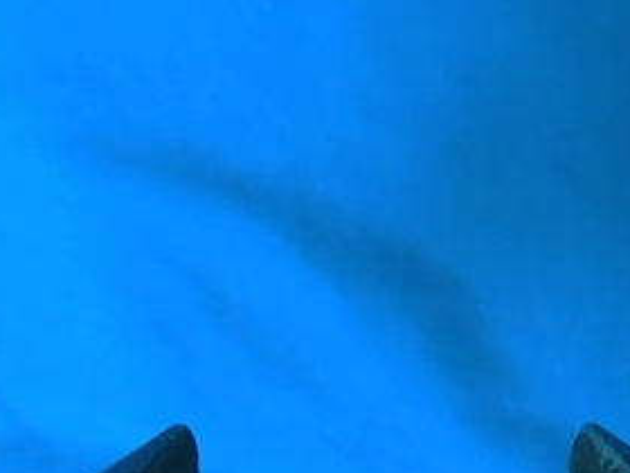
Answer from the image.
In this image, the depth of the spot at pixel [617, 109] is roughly 16.3 cm.
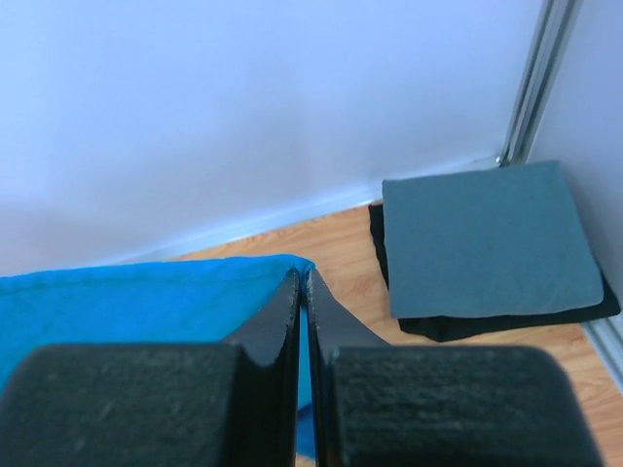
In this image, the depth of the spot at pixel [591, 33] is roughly 40.7 cm.
